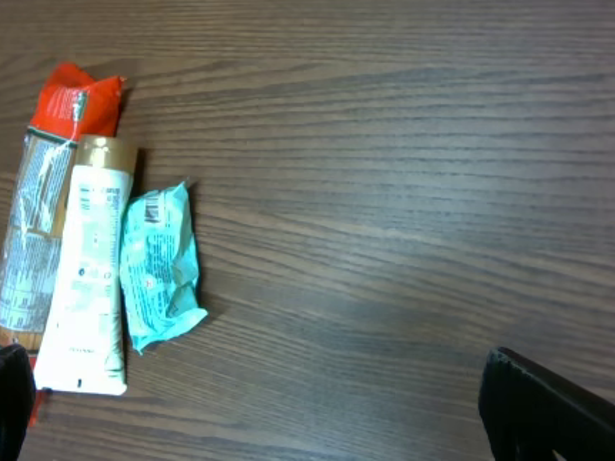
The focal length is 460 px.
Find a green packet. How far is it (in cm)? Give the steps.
Position in the image: (159, 260)
Edge pixels: (147, 193), (169, 338)
Apparent size = sqrt((169 - 147)^2 + (338 - 193)^2) = 147 px
Actual size: about 11.3 cm
Depth = focal length * actual size / apparent size = 460 * 11.3 / 147 = 35.4 cm
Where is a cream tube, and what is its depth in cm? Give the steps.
Position in the image: (79, 361)
Edge pixels: (80, 391), (91, 136)
Apparent size = sqrt((91 - 80)^2 + (391 - 136)^2) = 255 px
Actual size: about 21.1 cm
Depth = focal length * actual size / apparent size = 460 * 21.1 / 255 = 38.1 cm
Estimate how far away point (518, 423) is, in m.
0.081
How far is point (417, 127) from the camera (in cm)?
33.4
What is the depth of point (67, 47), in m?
0.445
